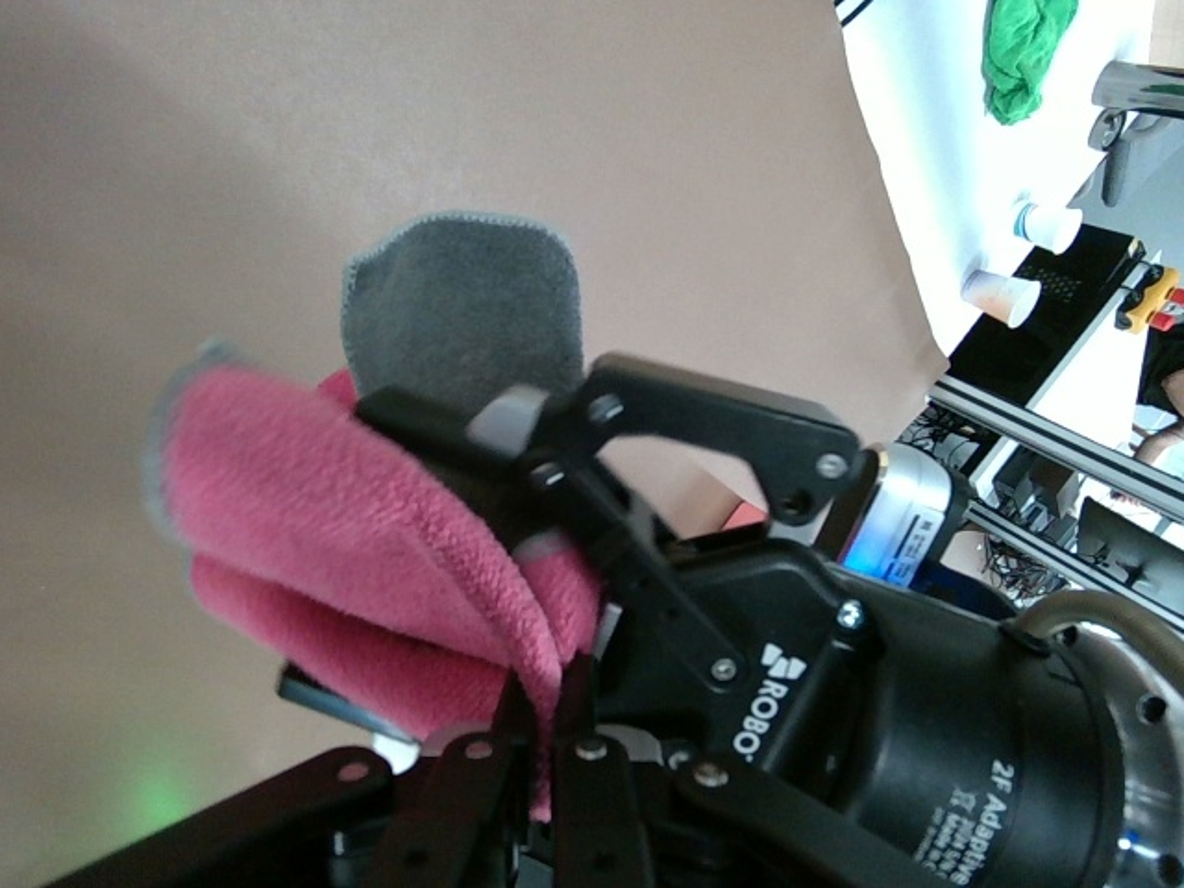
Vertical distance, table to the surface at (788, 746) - 43.5 cm
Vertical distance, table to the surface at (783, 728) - 43.3 cm
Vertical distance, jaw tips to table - 39.9 cm
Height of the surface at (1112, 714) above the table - 47.7 cm
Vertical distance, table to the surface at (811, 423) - 40.4 cm
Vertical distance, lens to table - 48.0 cm
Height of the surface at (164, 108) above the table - 0.0 cm
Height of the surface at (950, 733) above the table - 45.8 cm
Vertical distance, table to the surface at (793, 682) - 42.9 cm
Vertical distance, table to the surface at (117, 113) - 0.0 cm
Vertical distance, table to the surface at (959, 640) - 44.7 cm
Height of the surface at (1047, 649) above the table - 46.0 cm
